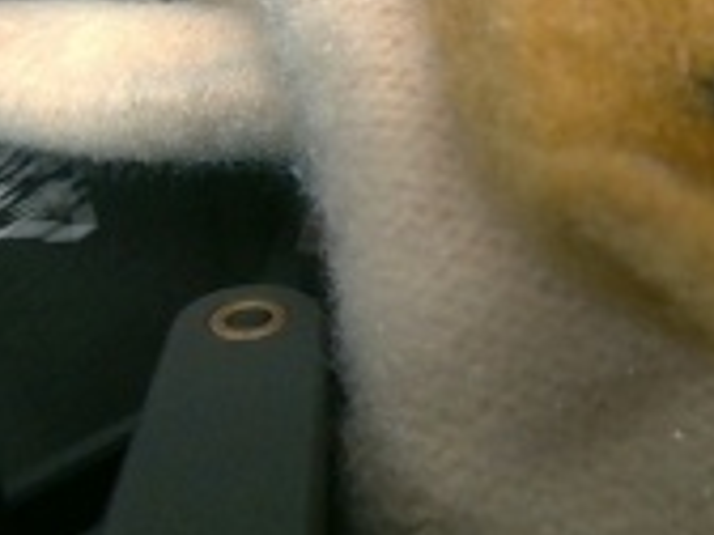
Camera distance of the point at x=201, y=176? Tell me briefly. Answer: The depth at the point at x=201, y=176 is 118 mm.
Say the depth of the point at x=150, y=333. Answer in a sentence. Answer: The image puts the point at x=150, y=333 at a depth of 122 mm.
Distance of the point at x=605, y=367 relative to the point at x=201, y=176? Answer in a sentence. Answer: The estimated distance from the point at x=605, y=367 to the point at x=201, y=176 is 66 mm.
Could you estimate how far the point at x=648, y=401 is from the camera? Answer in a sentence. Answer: Seen from the camera, the point at x=648, y=401 lies at a depth of 66 mm.
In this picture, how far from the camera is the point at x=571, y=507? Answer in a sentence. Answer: The distance from the camera to the point at x=571, y=507 is 68 mm.
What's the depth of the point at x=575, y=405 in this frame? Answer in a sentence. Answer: As far as I can tell, the point at x=575, y=405 is 67 mm from the camera.
